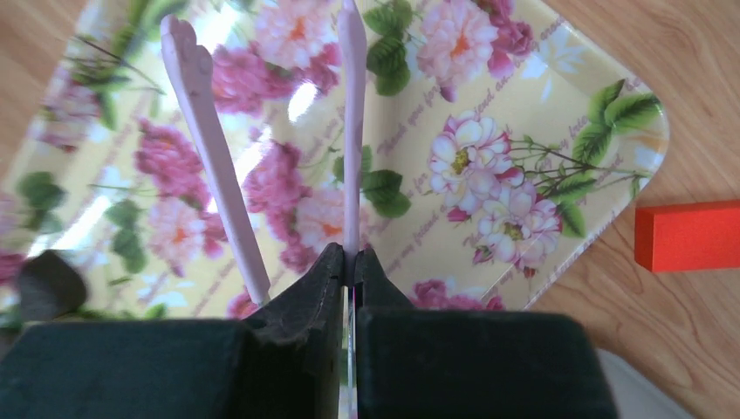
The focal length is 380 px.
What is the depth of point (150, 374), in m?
0.031
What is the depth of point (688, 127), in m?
0.147
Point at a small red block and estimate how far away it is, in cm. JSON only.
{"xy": [688, 235], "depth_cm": 14.4}
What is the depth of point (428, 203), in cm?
16.1
